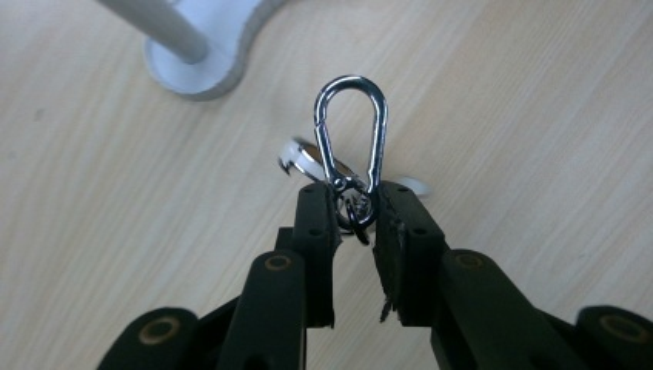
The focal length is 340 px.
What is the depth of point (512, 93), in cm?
20.0
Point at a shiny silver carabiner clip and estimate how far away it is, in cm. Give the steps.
Pixel: (341, 181)
Edge pixels: (321, 152), (382, 152)
Size in pixels = 382 − 321 = 61 px
Actual size ≈ 2.0 cm
Distance = focal length × actual size / size in pixels = 340 × 2.0 / 61 = 11.1 cm
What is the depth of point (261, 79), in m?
0.211
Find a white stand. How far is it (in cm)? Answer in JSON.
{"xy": [200, 31], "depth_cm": 20.0}
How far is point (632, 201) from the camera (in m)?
0.196
